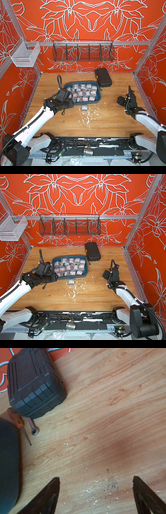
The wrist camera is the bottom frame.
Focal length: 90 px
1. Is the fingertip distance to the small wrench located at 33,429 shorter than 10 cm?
no
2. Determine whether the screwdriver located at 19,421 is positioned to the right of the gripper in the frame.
no
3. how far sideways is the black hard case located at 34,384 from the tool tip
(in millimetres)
Roughly 154 mm to the left for the black hard case located at 34,384.
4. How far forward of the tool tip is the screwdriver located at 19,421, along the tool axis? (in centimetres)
Close to 19.8 cm.
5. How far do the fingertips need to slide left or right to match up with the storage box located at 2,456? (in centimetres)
Probably 19.8 cm to the left.
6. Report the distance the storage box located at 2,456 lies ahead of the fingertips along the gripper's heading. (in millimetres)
Close to 86 mm.
